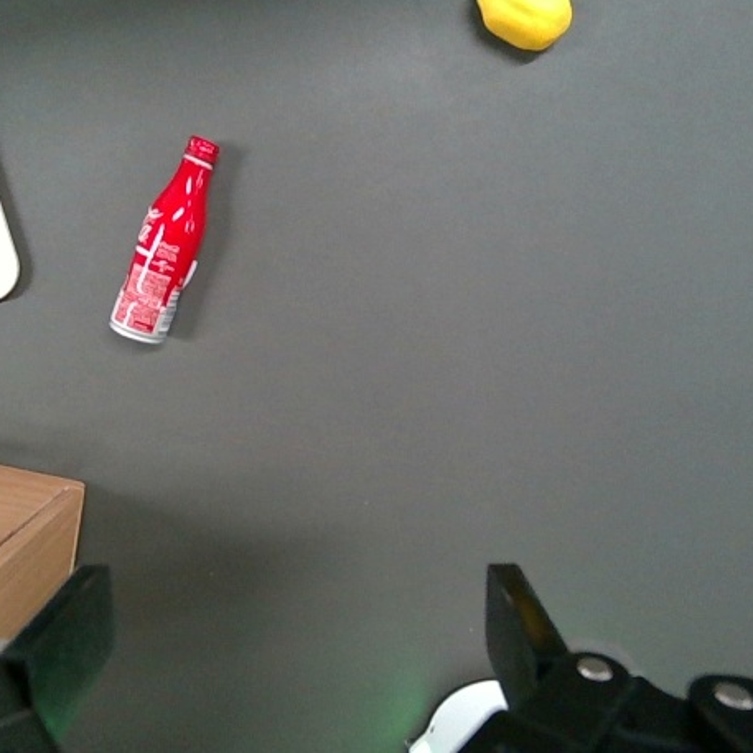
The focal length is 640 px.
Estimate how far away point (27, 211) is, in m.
0.598
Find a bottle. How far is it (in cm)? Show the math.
Position in the image: (162, 271)
Edges: (136, 340), (205, 141)
Size in pixels = √((205 − 136)² + (340 − 141)²) = 211 px
Real size ≈ 18.9 cm
Distance from the camera = focal length × real size / size in pixels = 640 × 18.9 / 211 = 57.3 cm
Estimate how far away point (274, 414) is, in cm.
63.1
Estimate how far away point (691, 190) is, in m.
0.598
